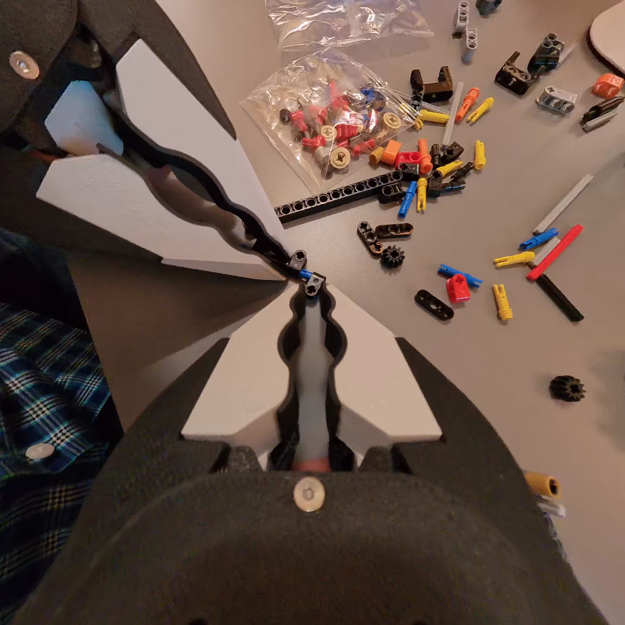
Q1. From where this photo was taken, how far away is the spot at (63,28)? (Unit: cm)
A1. I'd estimate 7.8cm.

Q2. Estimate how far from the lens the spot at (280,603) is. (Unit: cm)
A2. Close to 3.8cm.

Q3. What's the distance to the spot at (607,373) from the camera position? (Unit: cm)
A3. The depth is 14.1cm.

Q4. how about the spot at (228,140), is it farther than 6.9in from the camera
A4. no

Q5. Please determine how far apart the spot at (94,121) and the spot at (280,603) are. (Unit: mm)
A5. Looks like 157mm.

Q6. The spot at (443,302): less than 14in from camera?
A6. yes

